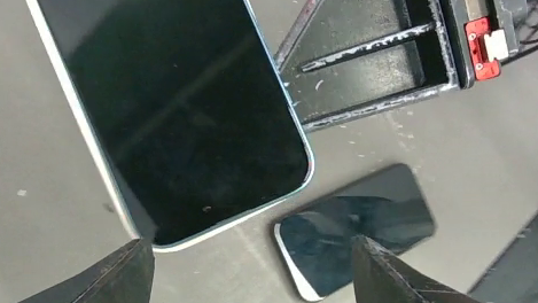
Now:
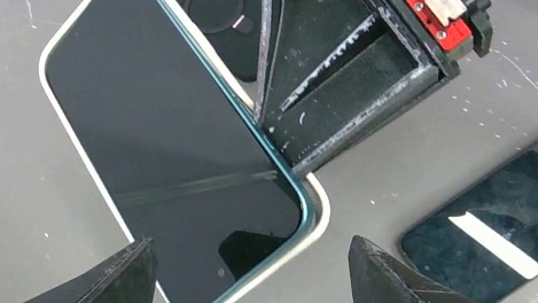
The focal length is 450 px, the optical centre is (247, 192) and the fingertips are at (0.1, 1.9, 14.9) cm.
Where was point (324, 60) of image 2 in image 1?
[366, 43]
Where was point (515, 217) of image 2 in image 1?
[362, 225]
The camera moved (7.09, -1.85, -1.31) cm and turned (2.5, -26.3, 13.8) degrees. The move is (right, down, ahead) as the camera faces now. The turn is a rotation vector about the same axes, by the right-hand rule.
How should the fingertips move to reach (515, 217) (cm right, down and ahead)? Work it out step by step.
In image 1: (362, 225)
Lens distortion: small
Without the rotation = (362, 225) rotated by (-2.5, 26.3, -13.8) degrees = (641, 191)
Parallax in x = 641 - 515 = 126 px
Pixels from centre = 641 - 247 = 394 px
Depth = (focal length * move right - pixels from centre * move ahead) / parallax = (450 * 7.09 - 394 * (-1.31)) / 126 = (3190.5 - (-516.14)) / 126 = 3706.64 / 126 = 29.4 cm
Right of the camera ≈ 17.7 cm
Down from the camera ≈ 1.7 cm
Offset = (right, down, depth) - fingertips = (17.7, 1.7, 29.4) - (0.1, 1.9, 14.9) = (17.6, -0.2, 14.5) cm
Between the fingers? no
